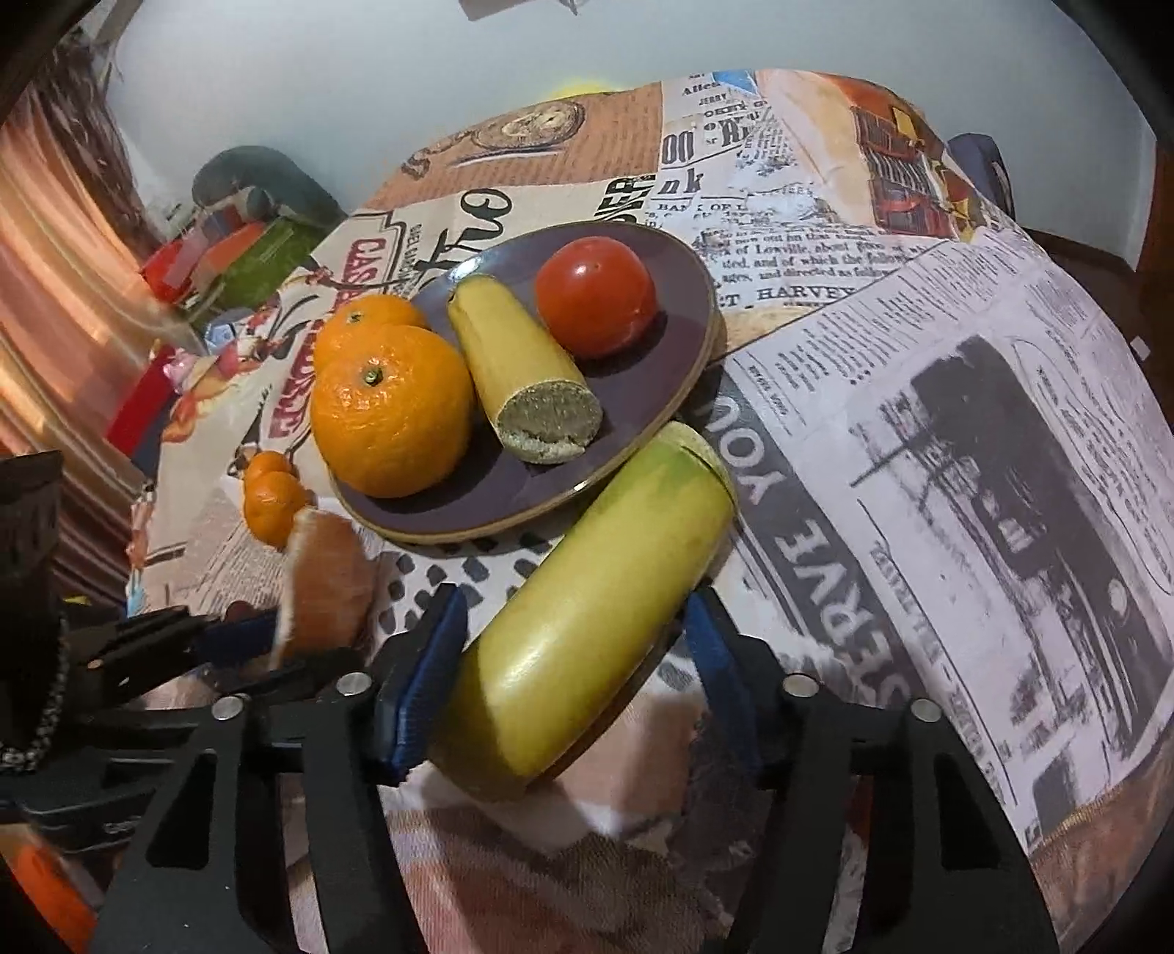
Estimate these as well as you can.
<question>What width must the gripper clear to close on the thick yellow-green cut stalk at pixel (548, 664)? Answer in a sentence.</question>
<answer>It's about 0.04 metres across.</answer>
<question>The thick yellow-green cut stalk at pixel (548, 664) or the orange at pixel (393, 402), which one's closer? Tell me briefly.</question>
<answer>the thick yellow-green cut stalk</answer>
